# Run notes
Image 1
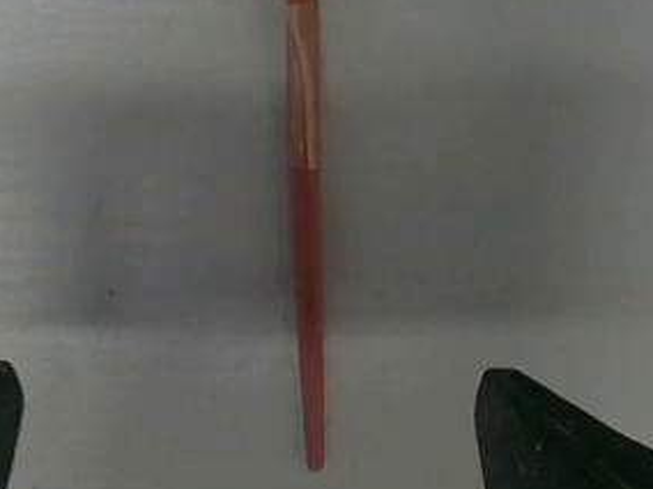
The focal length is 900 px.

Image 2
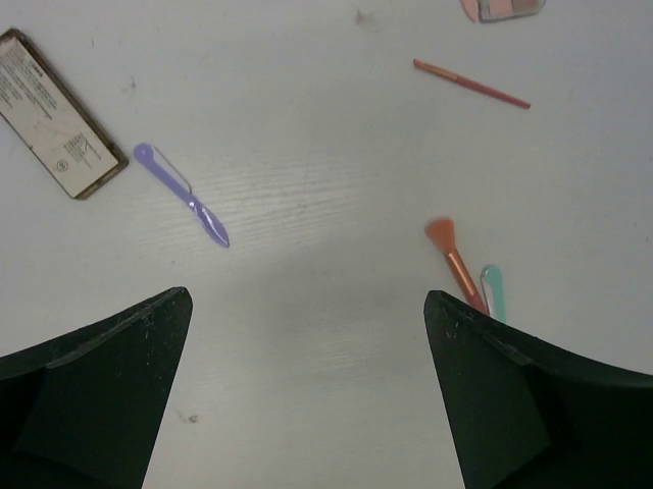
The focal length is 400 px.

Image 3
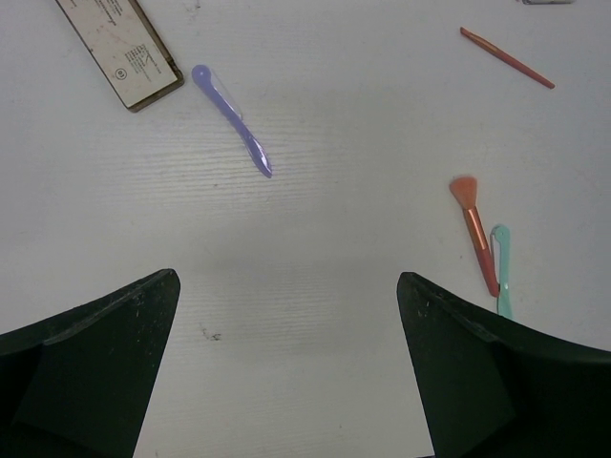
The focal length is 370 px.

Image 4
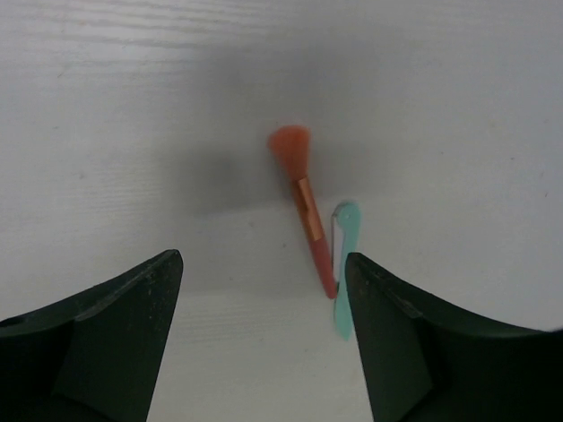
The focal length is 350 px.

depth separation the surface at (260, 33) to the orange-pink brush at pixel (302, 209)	3.4cm
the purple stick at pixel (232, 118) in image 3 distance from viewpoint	30.7cm
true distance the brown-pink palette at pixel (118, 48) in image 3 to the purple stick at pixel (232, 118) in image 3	9.8cm
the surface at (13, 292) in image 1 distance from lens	17.0cm
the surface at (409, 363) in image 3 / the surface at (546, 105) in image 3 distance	27.1cm
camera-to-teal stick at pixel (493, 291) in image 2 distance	33.4cm
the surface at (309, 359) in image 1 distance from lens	17.9cm
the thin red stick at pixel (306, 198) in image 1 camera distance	16.6cm
